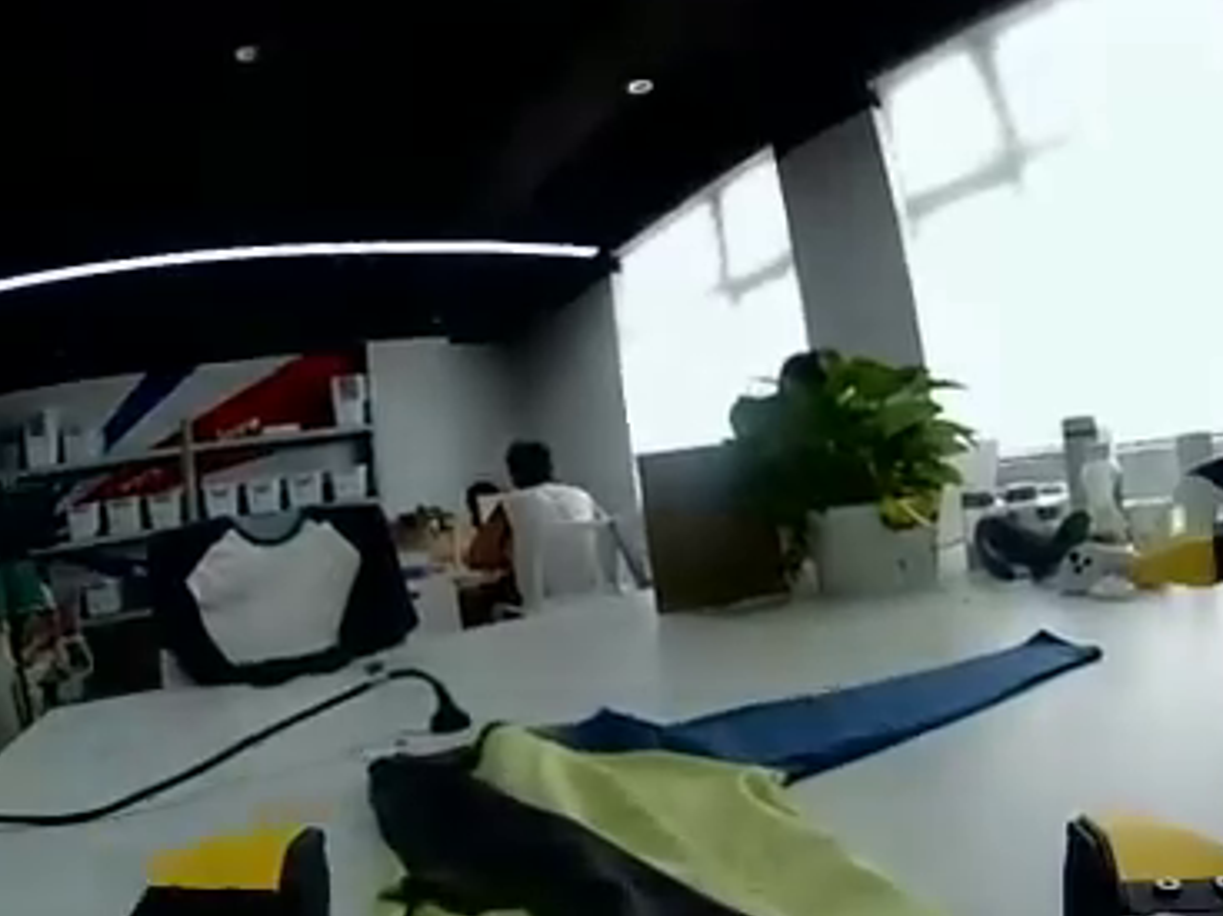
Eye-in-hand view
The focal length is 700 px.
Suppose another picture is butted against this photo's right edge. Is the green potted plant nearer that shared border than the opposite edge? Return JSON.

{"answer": "yes"}

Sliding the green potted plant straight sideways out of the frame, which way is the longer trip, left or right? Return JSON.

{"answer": "left"}

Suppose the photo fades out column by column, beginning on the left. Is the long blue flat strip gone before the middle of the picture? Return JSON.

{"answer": "no"}

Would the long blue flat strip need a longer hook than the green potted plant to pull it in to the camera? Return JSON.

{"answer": "no"}

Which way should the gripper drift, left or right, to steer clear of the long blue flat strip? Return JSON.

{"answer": "left"}

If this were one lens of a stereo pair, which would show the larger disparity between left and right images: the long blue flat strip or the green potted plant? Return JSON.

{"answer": "the long blue flat strip"}

